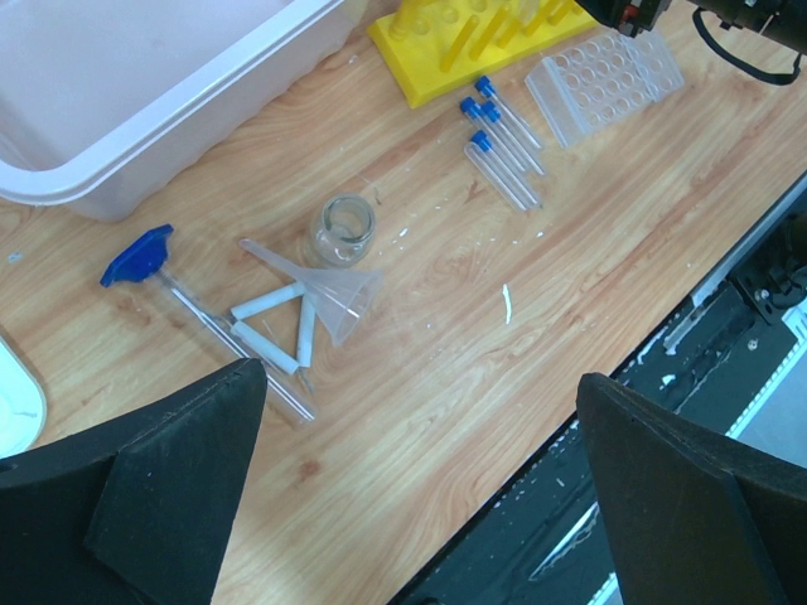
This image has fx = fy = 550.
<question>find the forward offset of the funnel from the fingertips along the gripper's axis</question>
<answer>Approx. 18.3cm</answer>
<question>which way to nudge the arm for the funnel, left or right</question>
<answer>Left</answer>
